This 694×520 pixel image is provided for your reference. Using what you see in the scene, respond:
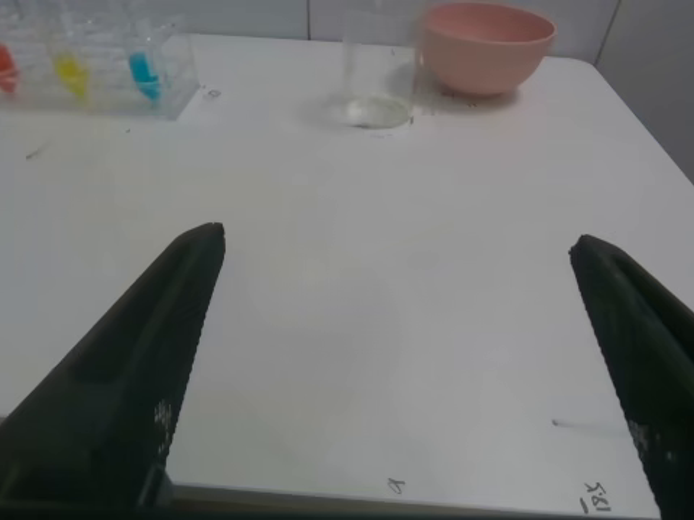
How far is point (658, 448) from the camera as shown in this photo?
0.08 m

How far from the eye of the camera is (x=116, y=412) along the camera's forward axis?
7.1 centimetres

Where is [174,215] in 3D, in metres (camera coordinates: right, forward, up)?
(-0.130, 0.356, 0.033)

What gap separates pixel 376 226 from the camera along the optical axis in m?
0.35

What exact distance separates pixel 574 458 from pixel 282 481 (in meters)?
0.14

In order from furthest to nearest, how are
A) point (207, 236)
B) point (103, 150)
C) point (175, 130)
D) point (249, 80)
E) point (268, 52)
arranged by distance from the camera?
1. point (268, 52)
2. point (249, 80)
3. point (175, 130)
4. point (103, 150)
5. point (207, 236)

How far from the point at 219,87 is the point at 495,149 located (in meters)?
0.31

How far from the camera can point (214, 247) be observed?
0.12m

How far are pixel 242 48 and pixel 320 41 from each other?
0.353 ft

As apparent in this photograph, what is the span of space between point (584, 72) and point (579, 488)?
0.56 meters

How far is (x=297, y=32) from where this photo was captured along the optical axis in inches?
25.57

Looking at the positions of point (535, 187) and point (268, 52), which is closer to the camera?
point (535, 187)

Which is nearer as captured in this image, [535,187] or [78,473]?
[78,473]

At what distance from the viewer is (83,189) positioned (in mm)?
379

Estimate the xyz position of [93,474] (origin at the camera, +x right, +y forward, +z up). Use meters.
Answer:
(-0.035, 0.064, -0.029)

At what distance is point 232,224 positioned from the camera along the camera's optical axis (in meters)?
0.35

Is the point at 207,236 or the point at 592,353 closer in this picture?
the point at 207,236

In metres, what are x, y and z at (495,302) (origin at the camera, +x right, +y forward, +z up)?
(0.095, 0.299, -0.027)

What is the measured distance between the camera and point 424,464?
0.22 metres

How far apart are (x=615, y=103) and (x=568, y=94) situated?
2.05 inches

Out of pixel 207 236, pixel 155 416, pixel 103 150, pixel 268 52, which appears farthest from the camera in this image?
pixel 268 52

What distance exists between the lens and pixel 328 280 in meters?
0.31

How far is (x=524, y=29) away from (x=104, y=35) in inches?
17.66
